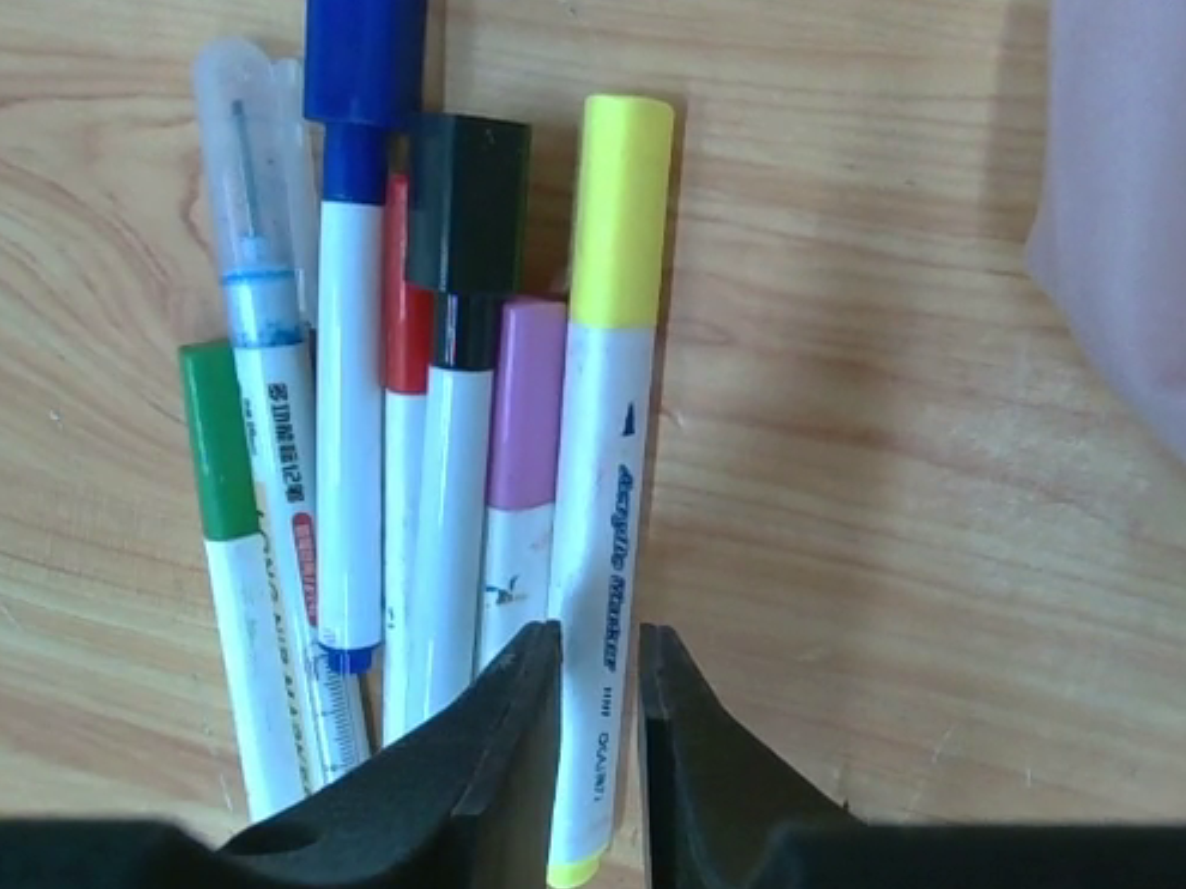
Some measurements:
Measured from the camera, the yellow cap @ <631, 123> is 13.4 centimetres away.
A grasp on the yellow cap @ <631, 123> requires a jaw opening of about 1.2 centimetres.
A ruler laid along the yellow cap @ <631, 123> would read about 3.0 centimetres.
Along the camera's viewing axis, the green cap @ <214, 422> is 16.0 centimetres out.
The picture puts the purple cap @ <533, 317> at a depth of 14.3 centimetres.
